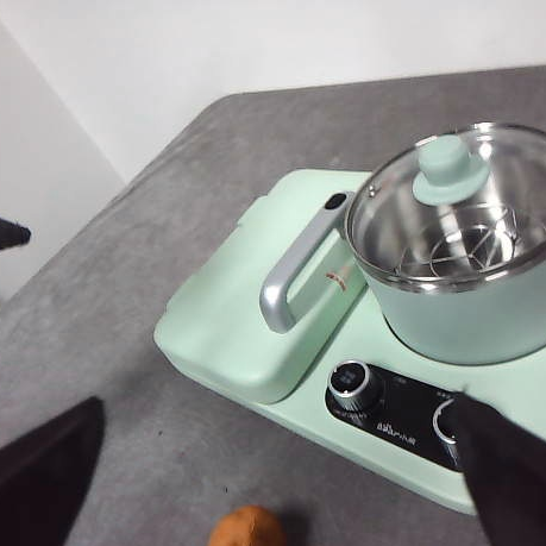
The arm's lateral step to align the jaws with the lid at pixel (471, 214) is 13 cm right.
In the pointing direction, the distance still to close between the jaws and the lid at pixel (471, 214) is 25 cm.
